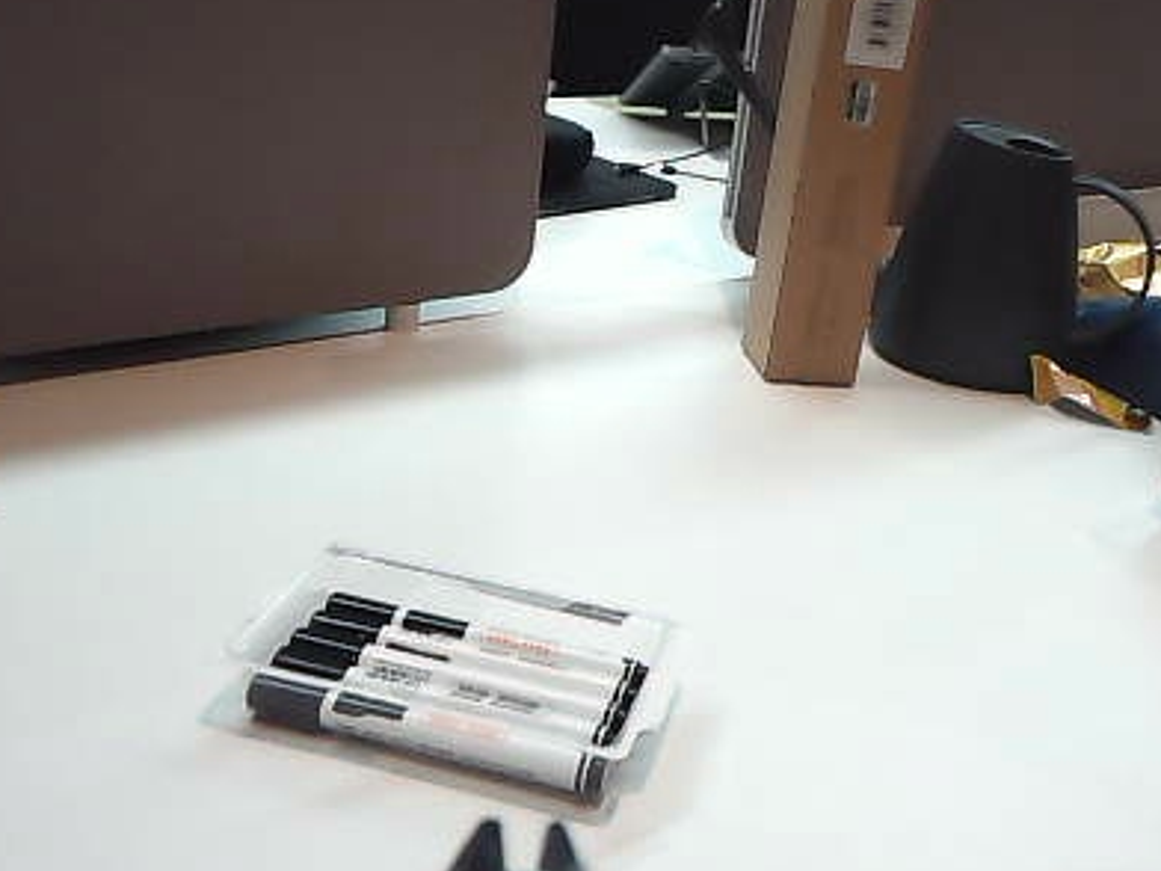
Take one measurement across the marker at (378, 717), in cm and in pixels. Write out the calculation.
Physical size ≈ 14.3 cm
Opposite edges: (251, 686), (605, 772)
Size in the image = √((605 − 251)² + (772 − 686)²) = 364 px
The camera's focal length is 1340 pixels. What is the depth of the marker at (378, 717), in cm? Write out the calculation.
Distance from the camera = focal length × physical size / size in the image = 1340 × 14.3 / 364 = 52.6 cm
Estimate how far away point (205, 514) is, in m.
0.68
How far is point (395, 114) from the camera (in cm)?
87.2
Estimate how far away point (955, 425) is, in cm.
88.8
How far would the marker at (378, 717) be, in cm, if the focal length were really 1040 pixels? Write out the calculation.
Distance from the camera = focal length × physical size / size in the image = 1040 × 14.3 / 364 = 40.9 cm
